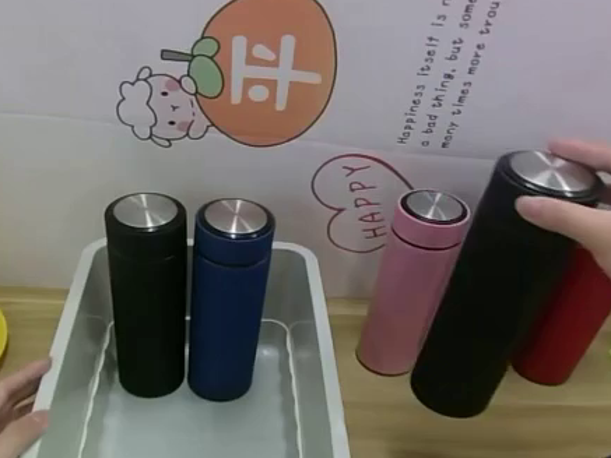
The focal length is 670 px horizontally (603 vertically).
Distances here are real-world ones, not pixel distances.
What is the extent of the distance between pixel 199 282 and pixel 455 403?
0.231 m

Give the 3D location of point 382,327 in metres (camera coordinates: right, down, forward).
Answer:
(0.076, 0.110, 0.661)

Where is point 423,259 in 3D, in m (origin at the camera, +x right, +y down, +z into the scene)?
(0.106, 0.031, 0.605)

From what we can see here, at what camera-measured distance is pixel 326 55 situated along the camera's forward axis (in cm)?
59.4

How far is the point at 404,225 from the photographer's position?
23.01 inches

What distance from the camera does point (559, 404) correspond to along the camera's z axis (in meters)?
0.689

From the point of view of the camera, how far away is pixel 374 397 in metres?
0.665

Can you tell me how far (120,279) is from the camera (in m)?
0.552

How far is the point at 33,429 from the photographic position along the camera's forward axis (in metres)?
0.411

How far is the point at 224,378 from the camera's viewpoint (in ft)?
2.044

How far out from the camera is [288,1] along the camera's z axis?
0.562 m

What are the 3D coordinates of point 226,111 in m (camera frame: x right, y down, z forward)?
(-0.073, -0.120, 0.618)

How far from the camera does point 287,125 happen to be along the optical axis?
2.083 feet
